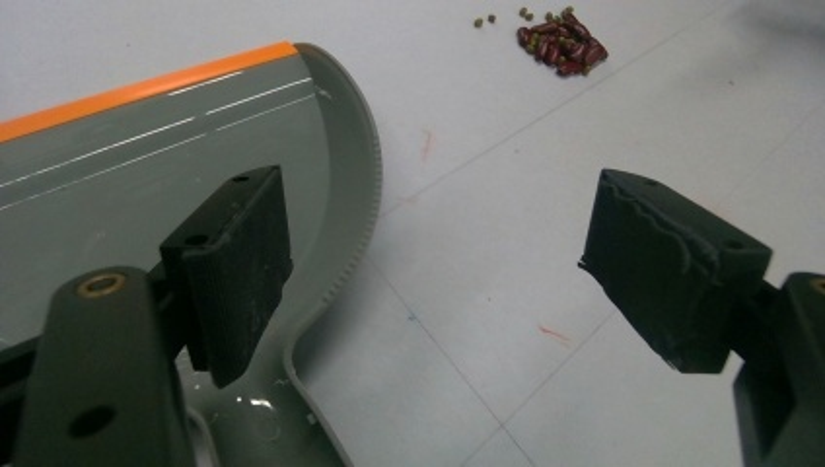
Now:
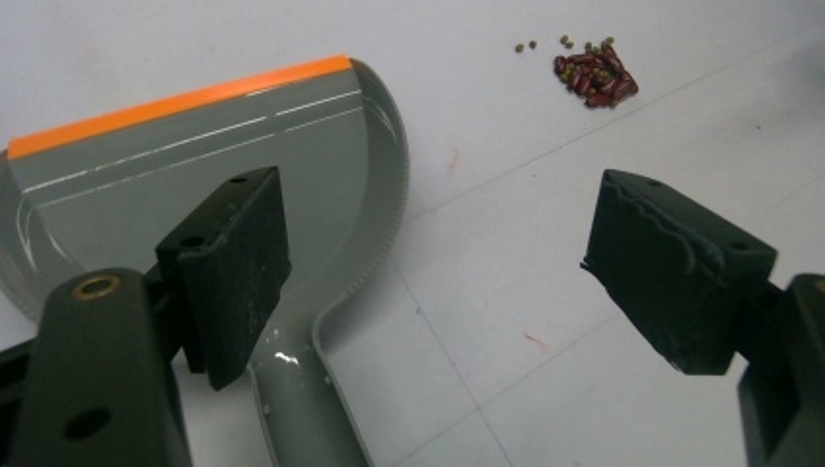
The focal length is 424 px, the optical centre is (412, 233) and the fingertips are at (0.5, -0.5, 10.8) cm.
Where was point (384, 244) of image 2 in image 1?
[360, 242]
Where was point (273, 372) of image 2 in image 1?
[234, 422]
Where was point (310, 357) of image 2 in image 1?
[285, 392]
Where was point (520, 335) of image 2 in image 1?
[535, 329]
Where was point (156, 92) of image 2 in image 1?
[56, 97]
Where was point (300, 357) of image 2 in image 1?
[272, 396]
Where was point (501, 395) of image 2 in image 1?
[526, 404]
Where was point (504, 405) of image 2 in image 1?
[532, 415]
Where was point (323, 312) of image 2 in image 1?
[296, 333]
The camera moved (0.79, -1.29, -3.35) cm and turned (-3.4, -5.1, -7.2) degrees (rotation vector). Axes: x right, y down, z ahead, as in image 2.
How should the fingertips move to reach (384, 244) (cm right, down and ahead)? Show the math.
Match in image 1: (360, 242)
Lens distortion: small
Corrected for the turn = (360, 242) rotated by (3.4, 5.1, 7.2) degrees = (399, 213)
Parallax in y = 213 - 244 = -31 px
Pixels from centre = 213 - 233 = -20 px
Depth = (focal length * move down - pixels from centre * move ahead) / parallax = (424 * (-1.29) - (-20) * (-3.35)) / (-31) = (-546.96 - 67) / (-31) = -613.96 / (-31) = 19.8 cm
Right of the camera = (x - centre x) * depth / focal length = (384 - 412) * 19.8 / 424 = -1.3 cm
Down from the camera = (y - centre y) * depth / focal length = (244 - 233) * 19.8 / 424 = 0.5 cm
Offset = (right, down, depth) - fingertips = (-1.3, 0.5, 19.8) - (0.5, -0.5, 10.8) = (-1.8, 1.0, 9.0) cm
Between the fingers? no
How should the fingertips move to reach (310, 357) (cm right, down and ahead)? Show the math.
Match in image 1: (285, 392)
Lens distortion: small, but the shift is too small to rely on once the turn is undone
Depth: about 15.9 cm
Right of the camera = (x - centre x) * depth / focal length = (310 - 412) * 15.9 / 424 = -3.8 cm
Down from the camera = (y - centre y) * depth / focal length = (357 - 233) * 15.9 / 424 = 4.7 cm
Offset = (right, down, depth) - fingertips = (-3.8, 4.7, 15.9) - (0.5, -0.5, 10.8) = (-4.3, 5.2, 5.1) cm
Between the fingers? no
